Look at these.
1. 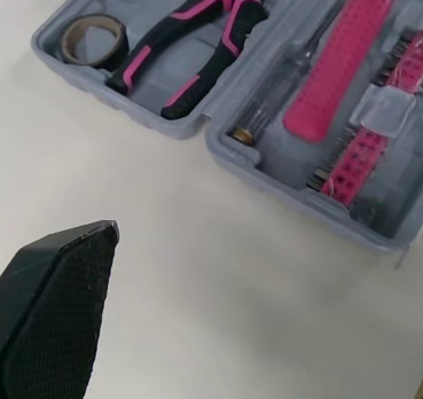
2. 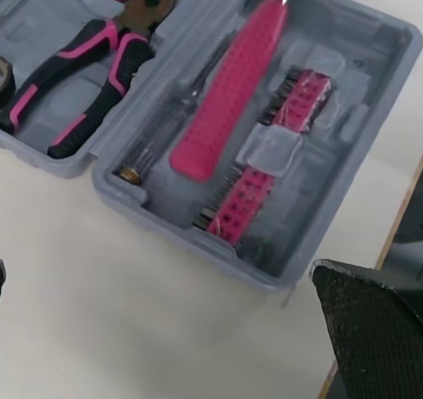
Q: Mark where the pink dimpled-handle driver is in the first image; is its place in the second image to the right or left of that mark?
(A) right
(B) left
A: B
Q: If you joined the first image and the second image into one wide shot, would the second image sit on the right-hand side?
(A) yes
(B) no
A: A
